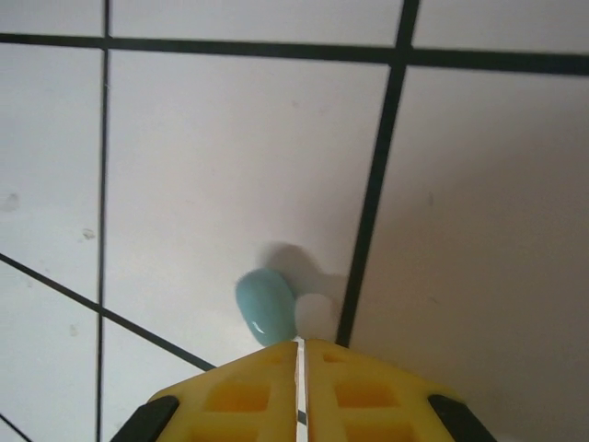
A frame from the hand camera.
Q1. Which way does the white tile at pixel (50,85) slide in the picture if it's pulled away from the tiny pale teal earbud at pixel (264,296), left or right?
(A) left
(B) right
A1. A

Q2. Told to pick the object farther left in the photo, which should the robot choose: the tiny pale teal earbud at pixel (264,296) or the white tile at pixel (50,85)?
(A) the white tile
(B) the tiny pale teal earbud
A2. A

